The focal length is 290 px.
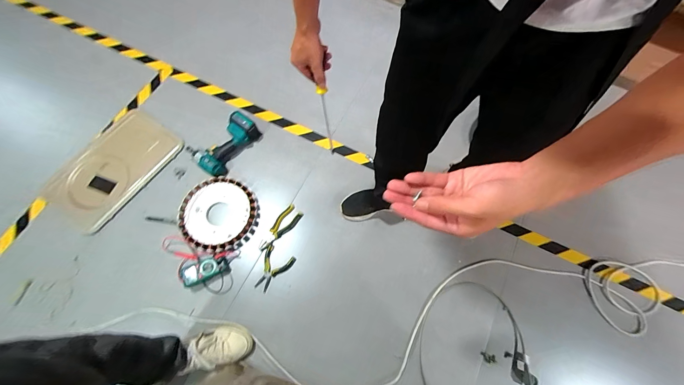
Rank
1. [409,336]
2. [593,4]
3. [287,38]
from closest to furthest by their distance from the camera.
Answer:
1. [593,4]
2. [409,336]
3. [287,38]

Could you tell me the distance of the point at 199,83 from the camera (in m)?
1.35

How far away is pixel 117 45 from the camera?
4.253ft

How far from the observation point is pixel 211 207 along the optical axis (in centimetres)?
104.6

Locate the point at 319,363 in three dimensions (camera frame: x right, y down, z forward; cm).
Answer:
(-7.0, 53.9, 91.7)

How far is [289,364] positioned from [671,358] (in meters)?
1.23

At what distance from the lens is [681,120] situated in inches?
9.00

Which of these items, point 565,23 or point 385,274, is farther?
point 385,274

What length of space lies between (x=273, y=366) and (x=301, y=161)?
0.70 meters

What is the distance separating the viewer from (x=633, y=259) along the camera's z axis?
1.06 metres

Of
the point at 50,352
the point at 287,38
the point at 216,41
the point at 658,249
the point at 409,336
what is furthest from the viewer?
the point at 287,38

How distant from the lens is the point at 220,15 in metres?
1.53

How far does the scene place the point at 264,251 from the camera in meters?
1.01

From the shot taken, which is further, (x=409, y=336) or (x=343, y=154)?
(x=343, y=154)

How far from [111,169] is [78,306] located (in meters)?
0.48

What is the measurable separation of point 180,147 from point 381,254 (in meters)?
0.88

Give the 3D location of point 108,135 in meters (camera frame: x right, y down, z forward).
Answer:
(-0.887, -0.216, 1.101)

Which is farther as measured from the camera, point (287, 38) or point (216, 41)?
point (287, 38)

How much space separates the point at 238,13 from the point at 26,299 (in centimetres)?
154.3

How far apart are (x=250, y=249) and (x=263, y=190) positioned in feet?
0.72

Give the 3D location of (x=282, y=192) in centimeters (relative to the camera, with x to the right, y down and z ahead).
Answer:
(-22.5, 0.1, 109.1)

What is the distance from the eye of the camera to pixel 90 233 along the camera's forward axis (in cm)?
98.8

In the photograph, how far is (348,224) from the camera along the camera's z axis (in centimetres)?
106.1
